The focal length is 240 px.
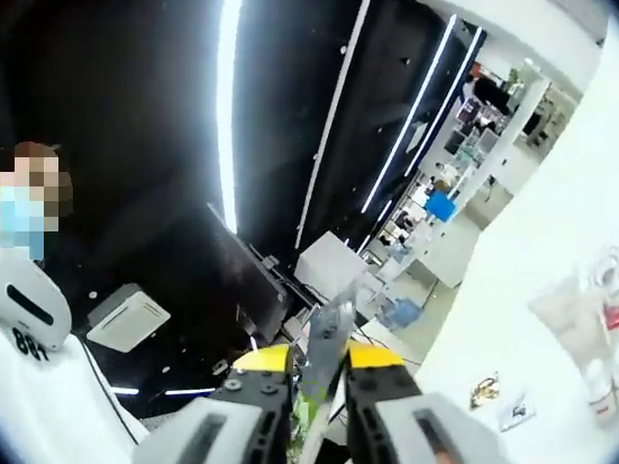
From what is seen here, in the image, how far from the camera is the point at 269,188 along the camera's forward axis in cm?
302.9

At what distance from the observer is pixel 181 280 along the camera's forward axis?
2.66 meters

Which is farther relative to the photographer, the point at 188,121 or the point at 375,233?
the point at 375,233

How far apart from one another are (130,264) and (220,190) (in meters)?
1.24

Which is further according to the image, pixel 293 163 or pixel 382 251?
pixel 382 251

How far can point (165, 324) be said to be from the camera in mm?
2848

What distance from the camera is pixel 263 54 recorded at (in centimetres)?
157.6

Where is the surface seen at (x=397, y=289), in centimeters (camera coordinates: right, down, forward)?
(142.6, 93.1, 358.5)

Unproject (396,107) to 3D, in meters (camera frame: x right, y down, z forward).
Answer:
(1.566, -2.316, 3.706)

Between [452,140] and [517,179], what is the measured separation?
135.80 inches

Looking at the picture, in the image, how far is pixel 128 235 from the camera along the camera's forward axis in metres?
1.72

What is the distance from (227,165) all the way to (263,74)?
900mm

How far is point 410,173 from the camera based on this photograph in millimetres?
5295

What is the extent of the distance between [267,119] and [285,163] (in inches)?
30.76

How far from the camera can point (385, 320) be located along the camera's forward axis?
3572 mm

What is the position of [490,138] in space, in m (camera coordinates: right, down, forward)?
(2.555, -1.366, 2.437)

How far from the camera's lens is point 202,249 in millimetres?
2663

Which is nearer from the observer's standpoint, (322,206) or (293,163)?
(293,163)

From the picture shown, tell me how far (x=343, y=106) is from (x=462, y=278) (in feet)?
8.91

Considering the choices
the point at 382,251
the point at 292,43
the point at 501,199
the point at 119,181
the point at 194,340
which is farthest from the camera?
the point at 382,251

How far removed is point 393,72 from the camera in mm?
2903

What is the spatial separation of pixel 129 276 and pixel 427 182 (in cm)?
583.2

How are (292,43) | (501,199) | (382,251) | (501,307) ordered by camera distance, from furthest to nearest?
(382,251), (501,199), (292,43), (501,307)
